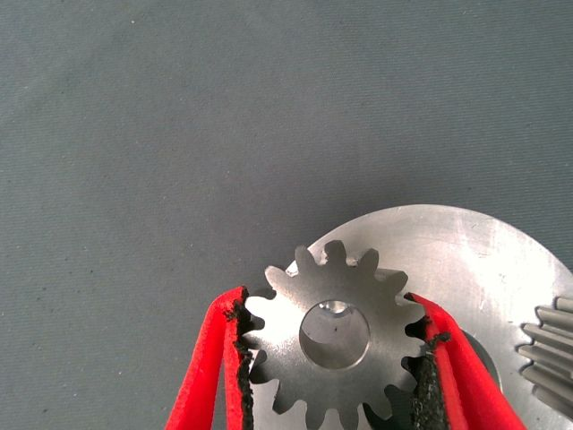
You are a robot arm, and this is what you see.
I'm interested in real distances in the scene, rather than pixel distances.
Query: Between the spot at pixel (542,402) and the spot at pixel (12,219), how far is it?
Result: Looks like 21.1 cm.
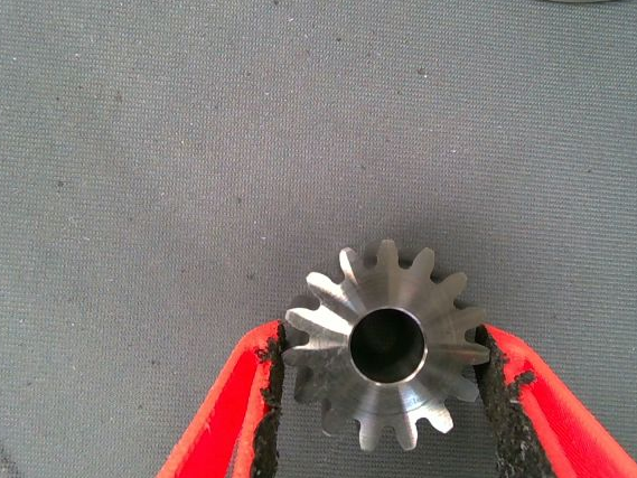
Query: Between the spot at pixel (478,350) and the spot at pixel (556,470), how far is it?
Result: Looks like 2.6 cm.
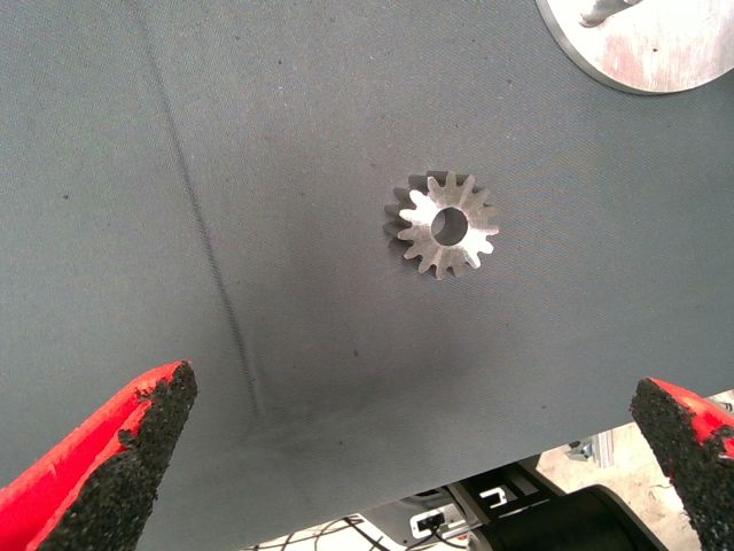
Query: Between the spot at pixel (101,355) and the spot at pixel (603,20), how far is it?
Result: Looks like 24.1 cm.
